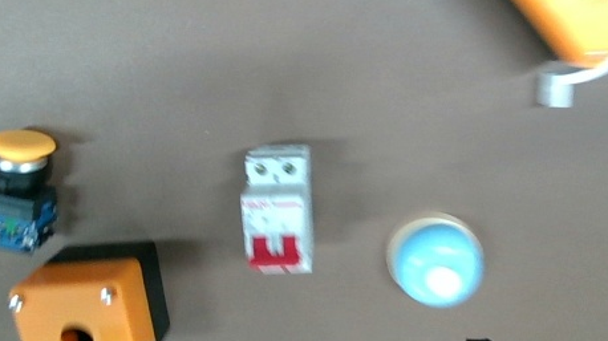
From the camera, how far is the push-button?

About 13.1 inches

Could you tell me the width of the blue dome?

About 2.7 inches

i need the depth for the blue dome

About 13.4 inches

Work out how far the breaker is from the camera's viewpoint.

About 11.9 inches

